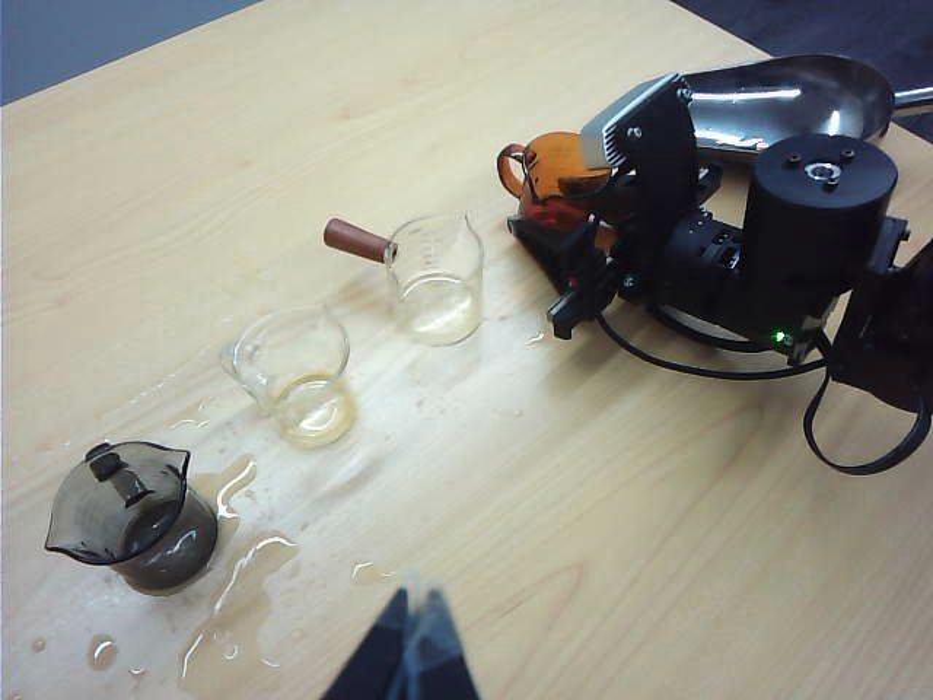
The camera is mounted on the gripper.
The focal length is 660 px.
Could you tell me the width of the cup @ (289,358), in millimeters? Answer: 70
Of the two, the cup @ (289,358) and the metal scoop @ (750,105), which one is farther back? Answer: metal scoop
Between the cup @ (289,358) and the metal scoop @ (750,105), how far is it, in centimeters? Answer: 40.4
